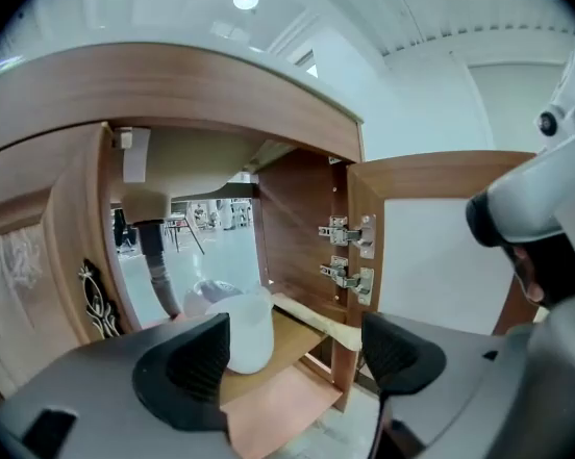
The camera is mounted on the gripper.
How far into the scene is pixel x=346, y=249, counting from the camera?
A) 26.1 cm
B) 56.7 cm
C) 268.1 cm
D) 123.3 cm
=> A) 26.1 cm
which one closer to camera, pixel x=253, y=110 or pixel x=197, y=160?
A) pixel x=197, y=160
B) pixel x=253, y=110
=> B) pixel x=253, y=110
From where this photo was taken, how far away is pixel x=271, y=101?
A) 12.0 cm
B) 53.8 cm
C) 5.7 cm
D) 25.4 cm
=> A) 12.0 cm
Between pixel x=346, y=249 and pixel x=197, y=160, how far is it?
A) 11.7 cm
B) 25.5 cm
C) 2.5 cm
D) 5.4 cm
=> B) 25.5 cm
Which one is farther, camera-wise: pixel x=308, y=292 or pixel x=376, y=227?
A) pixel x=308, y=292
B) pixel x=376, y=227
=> A) pixel x=308, y=292
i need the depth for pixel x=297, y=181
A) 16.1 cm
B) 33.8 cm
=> B) 33.8 cm
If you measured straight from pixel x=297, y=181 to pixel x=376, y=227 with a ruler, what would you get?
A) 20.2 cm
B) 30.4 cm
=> A) 20.2 cm
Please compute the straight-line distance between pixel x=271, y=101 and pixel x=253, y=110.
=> 2.3 cm.
